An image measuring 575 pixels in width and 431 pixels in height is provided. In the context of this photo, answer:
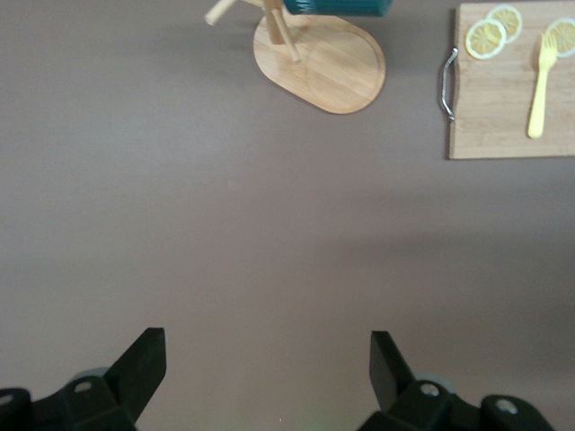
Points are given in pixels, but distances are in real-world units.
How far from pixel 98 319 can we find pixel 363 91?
0.617 metres

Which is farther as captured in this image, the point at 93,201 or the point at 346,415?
the point at 346,415

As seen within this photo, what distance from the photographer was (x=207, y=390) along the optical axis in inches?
25.94

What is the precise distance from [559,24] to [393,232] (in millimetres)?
409

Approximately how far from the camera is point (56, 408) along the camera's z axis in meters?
0.104

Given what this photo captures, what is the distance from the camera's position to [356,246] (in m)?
0.615

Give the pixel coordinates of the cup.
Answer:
(338, 8)

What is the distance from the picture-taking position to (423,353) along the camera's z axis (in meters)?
0.648

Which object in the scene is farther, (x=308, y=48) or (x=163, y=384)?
(x=163, y=384)

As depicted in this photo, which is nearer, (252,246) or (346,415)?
(252,246)

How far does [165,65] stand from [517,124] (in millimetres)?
584

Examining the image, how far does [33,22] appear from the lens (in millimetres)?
553

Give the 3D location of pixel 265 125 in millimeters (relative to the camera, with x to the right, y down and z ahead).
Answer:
(-41, -157, 581)

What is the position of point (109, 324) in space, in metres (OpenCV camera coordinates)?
(-0.333, 0.194, 0.636)

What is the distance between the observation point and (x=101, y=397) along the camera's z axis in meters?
0.106

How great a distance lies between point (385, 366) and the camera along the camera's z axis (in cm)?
12.5

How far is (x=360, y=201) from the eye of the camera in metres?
0.602

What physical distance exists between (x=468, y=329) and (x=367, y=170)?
35.5 cm
